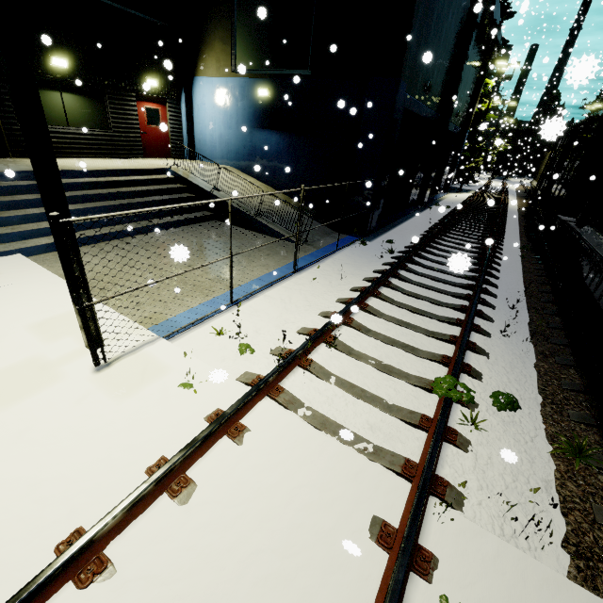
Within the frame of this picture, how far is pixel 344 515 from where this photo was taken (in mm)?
2779

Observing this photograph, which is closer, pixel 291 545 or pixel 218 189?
pixel 291 545

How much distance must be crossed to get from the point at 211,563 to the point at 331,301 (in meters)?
4.91

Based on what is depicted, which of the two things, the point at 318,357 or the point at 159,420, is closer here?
the point at 159,420

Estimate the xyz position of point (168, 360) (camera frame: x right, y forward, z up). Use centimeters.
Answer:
(-192, 433, -85)

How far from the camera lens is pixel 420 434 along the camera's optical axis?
146 inches

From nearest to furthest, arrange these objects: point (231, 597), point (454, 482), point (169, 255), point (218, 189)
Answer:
point (231, 597), point (454, 482), point (169, 255), point (218, 189)

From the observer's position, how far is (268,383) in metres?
4.00

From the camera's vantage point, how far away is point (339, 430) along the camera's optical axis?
364cm

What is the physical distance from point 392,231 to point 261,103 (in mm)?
7703

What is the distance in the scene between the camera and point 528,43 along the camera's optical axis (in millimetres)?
16641

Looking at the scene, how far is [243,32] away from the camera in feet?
39.6

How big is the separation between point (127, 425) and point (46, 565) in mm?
1254

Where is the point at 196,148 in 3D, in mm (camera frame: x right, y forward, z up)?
(-5360, 15383, 7812)

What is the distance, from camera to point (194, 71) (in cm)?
1380

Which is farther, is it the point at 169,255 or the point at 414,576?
the point at 169,255

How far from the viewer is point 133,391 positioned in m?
3.77

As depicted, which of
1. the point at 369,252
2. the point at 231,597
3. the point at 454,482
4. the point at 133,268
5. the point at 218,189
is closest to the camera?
the point at 231,597

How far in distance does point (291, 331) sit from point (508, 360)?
390 centimetres

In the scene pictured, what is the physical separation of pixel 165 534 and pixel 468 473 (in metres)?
3.07

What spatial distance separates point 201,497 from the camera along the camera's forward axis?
9.09 ft

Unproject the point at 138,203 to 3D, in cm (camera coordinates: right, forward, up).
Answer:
(-534, 985, 322)

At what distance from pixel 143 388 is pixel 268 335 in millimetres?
2100
